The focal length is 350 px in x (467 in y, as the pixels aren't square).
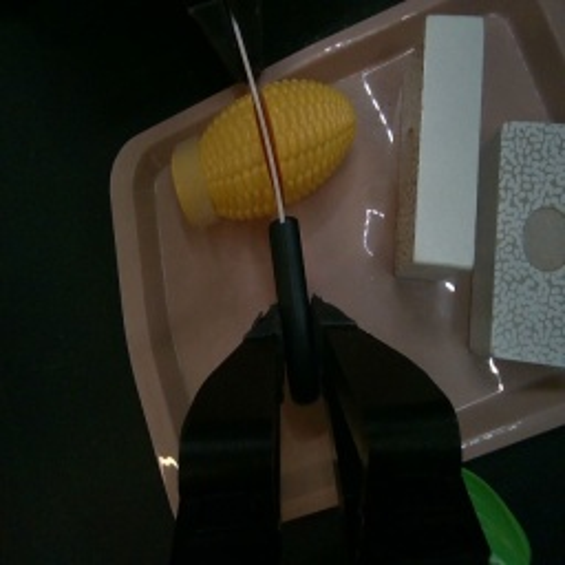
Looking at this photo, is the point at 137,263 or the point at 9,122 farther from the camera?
the point at 9,122

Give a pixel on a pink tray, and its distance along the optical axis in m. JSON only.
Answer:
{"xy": [166, 332], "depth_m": 0.156}

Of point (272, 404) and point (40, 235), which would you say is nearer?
point (272, 404)

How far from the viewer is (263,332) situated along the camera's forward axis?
113 mm

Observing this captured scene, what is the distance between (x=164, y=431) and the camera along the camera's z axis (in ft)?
0.461

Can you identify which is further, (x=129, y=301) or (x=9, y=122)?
(x=9, y=122)

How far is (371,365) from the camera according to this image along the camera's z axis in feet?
0.306

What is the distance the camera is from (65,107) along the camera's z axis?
0.178 meters

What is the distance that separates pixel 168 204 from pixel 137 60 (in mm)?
60

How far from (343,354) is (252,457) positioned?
3.9 centimetres

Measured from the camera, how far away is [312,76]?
0.503 feet

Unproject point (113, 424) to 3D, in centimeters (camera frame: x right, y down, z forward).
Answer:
(-7.9, 5.0, 15.9)

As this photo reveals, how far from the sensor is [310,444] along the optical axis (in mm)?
146

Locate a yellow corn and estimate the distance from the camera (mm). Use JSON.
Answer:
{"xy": [310, 129], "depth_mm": 130}

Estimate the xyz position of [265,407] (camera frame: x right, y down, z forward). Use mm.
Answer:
(-4, 22, 80)

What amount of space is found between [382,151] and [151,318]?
0.379 feet

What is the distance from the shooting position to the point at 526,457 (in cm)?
13.7

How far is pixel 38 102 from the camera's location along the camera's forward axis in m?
0.180

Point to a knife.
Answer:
(283, 265)

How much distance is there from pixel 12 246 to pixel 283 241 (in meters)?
0.146
